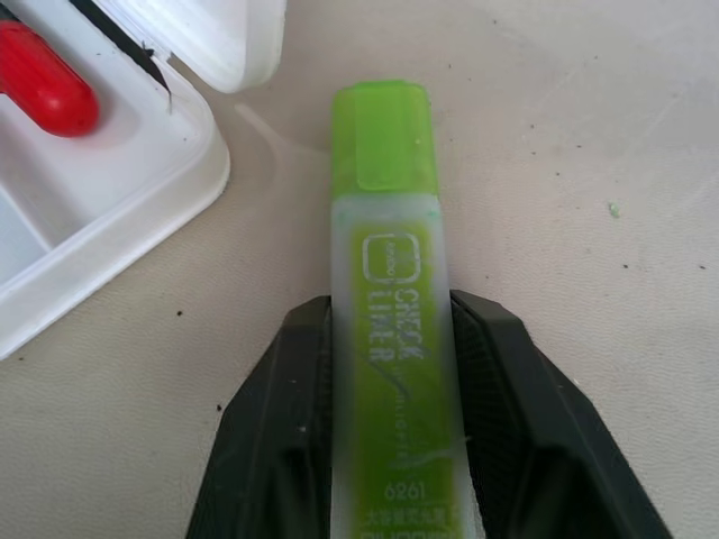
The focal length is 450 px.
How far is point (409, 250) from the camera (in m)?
0.09
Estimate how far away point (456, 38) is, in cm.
13.5
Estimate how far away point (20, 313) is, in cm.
8.9
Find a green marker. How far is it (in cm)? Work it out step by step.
Location: (388, 304)
Endpoints: (334, 309), (451, 309)
Span in the image = 451 - 334 = 117 px
Physical span: about 2.2 cm
Distance from the camera = focal length * physical span / span in the image = 450 * 2.2 / 117 = 8.5 cm
